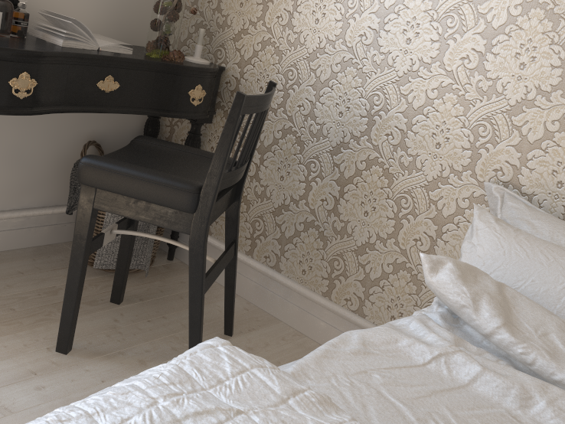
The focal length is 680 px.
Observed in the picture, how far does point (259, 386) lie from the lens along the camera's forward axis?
1022 millimetres

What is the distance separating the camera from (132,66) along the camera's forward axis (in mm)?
2226

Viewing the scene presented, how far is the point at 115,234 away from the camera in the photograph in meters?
2.14

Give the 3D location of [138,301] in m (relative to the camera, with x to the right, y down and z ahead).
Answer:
(-0.50, 0.31, 2.41)

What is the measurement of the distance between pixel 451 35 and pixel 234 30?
90 centimetres

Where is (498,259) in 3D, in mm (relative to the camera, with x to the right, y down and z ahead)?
(512, 111, 1642)

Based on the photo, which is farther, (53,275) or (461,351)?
(53,275)

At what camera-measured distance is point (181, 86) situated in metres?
2.36

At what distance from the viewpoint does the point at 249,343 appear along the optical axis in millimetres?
2302

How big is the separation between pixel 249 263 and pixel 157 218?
79cm

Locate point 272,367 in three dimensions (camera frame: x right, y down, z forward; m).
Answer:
(-0.02, 0.24, 1.10)

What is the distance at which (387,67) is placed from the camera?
2.14m

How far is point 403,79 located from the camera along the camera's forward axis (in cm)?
211

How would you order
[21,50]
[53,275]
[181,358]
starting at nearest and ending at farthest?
[181,358]
[21,50]
[53,275]

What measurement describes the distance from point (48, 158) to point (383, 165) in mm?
1269

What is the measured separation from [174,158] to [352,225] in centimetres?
64

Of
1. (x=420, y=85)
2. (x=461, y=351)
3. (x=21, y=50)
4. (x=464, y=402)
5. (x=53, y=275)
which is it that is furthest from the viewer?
(x=53, y=275)

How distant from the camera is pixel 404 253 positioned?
218cm

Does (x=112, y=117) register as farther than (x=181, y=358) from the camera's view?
Yes

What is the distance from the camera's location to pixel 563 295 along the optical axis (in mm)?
1544

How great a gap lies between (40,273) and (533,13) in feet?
6.03

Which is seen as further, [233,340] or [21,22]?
[233,340]

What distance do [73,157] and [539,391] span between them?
76.8 inches
